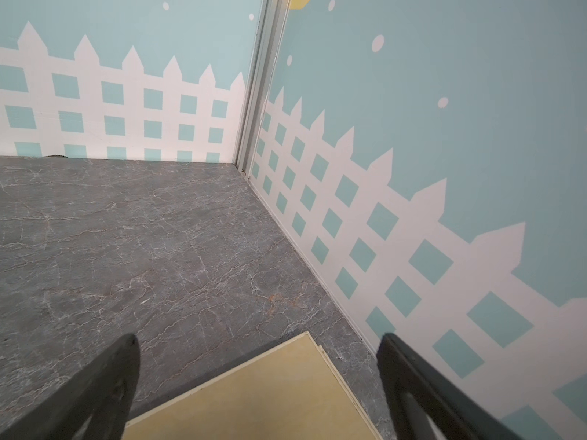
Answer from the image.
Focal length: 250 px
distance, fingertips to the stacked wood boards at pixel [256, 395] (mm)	124
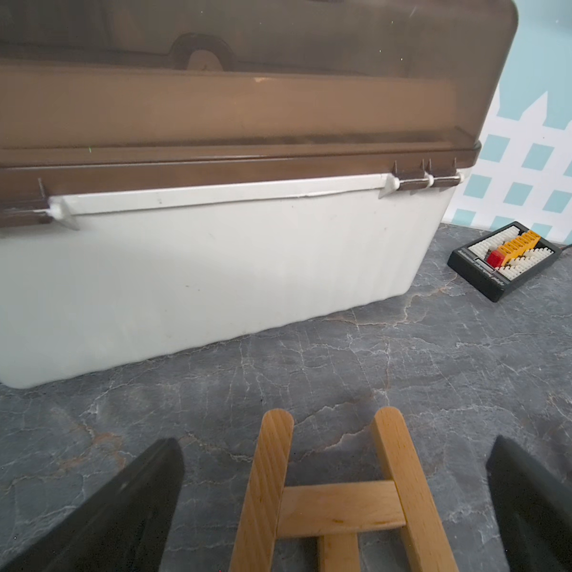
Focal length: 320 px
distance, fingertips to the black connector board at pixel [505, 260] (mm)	322
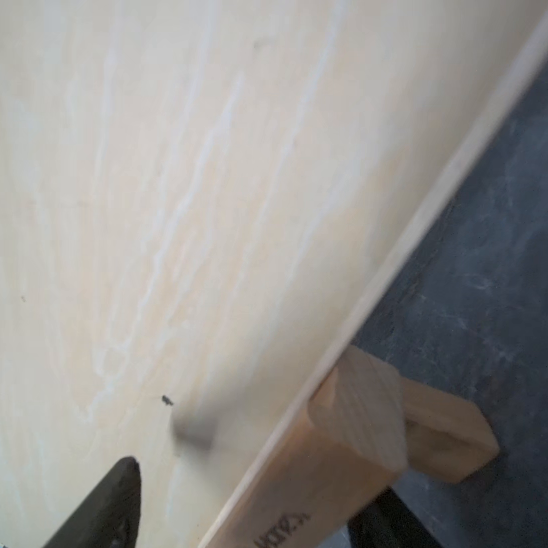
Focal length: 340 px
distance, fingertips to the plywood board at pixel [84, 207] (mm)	79
